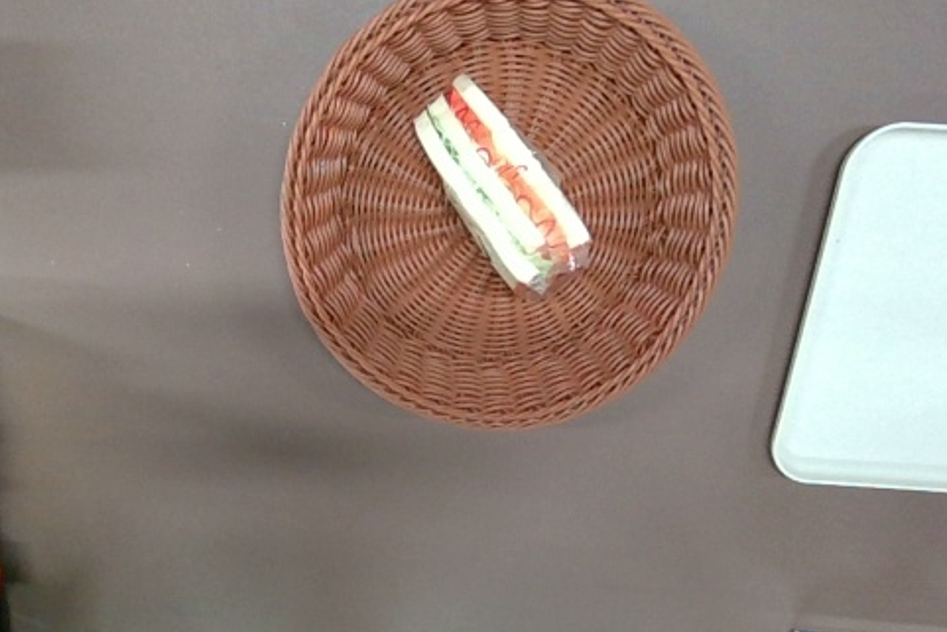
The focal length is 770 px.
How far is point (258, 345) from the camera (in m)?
0.59
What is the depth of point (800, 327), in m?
0.56
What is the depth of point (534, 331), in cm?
56.4
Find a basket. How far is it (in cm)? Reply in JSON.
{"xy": [585, 67], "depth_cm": 49.9}
